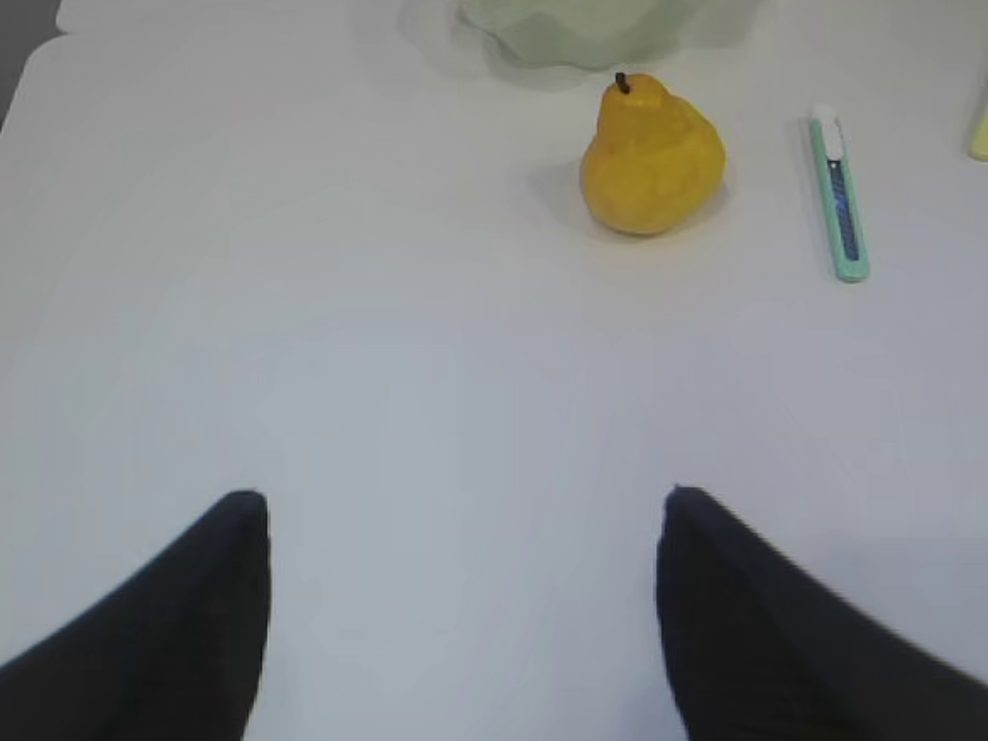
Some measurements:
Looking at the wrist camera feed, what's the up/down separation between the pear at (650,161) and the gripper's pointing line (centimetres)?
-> 0.2 cm up.
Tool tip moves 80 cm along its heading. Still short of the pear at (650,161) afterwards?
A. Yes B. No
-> B
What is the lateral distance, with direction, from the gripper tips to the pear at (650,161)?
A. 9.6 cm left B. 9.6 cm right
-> B
